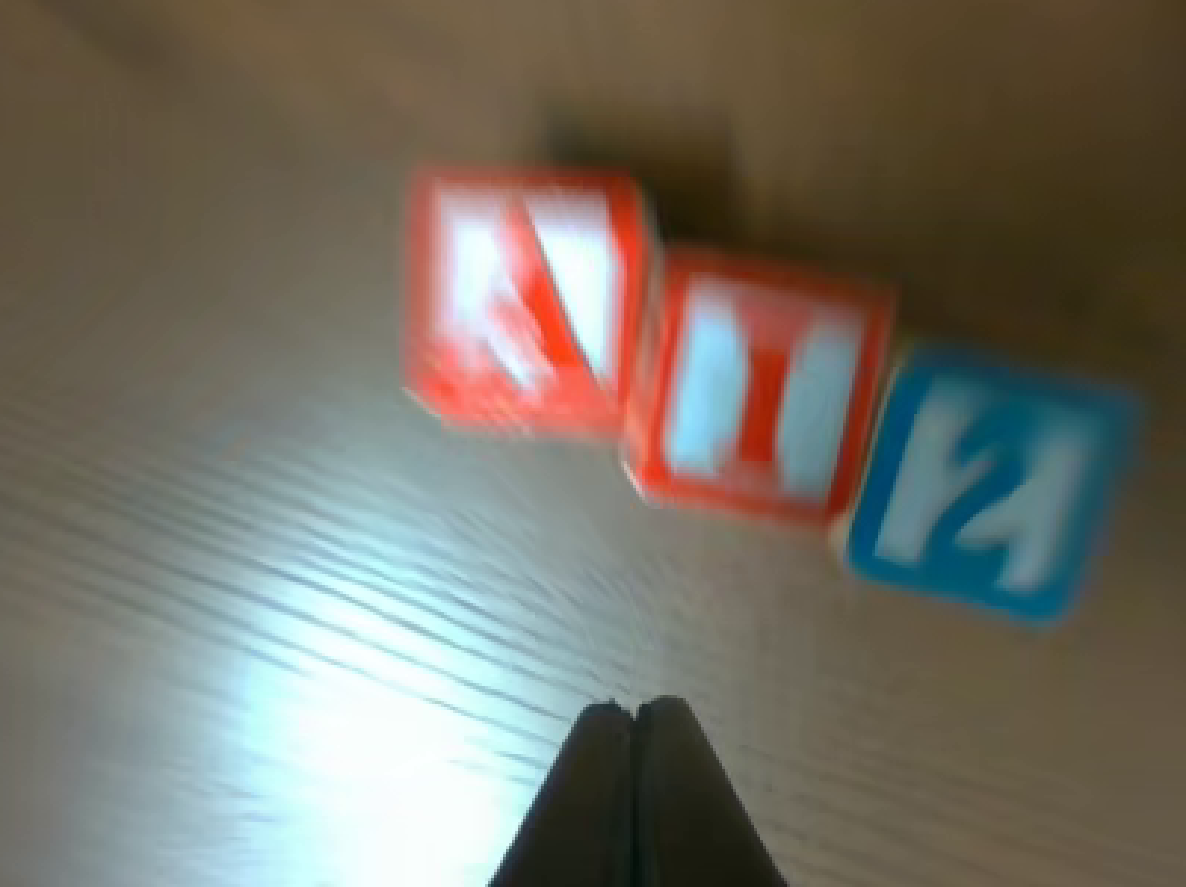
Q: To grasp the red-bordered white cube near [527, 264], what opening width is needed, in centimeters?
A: 3.1 cm
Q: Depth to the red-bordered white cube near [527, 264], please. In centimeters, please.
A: 12.7 cm
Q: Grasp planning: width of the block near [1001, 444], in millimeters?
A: 31 mm
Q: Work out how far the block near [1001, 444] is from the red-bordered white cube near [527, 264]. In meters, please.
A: 0.066 m
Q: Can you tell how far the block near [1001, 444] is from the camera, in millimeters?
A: 123 mm
